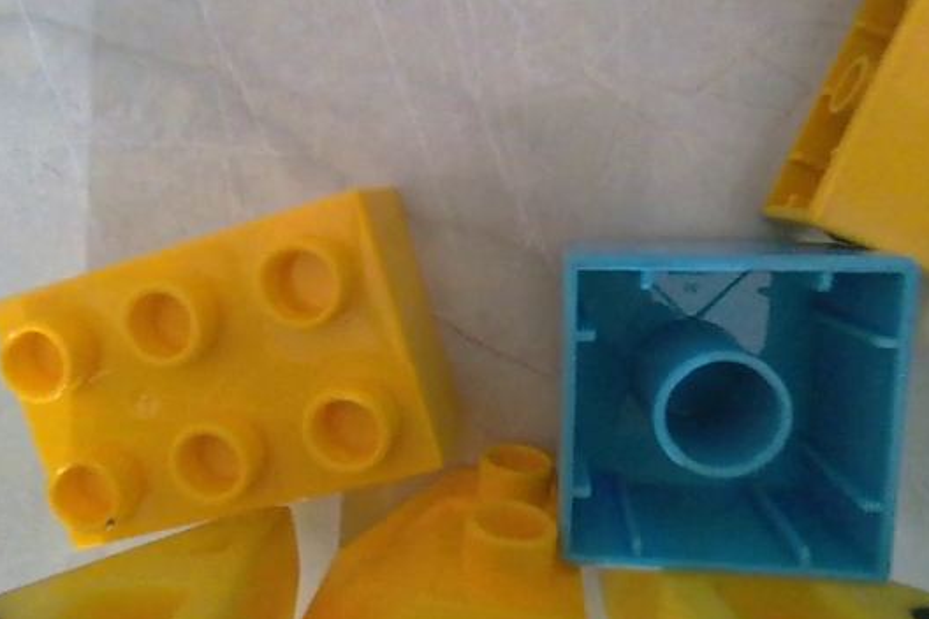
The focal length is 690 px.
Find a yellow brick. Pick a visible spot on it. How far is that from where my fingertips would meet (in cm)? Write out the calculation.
Where the fingertips would meet: pixel (446, 540), depth ≈ 9.3 cm
Yellow brick: pixel (257, 364), depth ≈ 7.4 cm
Ahead = object depth - fingertip depth = 7.4 - 9.3 = -1.9 cm
Right of the fingertips ≈ -2.1 cm
Down from the fingertips ≈ -2.6 cm
Straight-line distance = √(ahead² + right² + down²) = √((-1.9)² + (-2.1)² + (-2.6)²) = 3.8 cm
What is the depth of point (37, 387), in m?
0.077
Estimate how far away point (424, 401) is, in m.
0.074
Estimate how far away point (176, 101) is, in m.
0.093
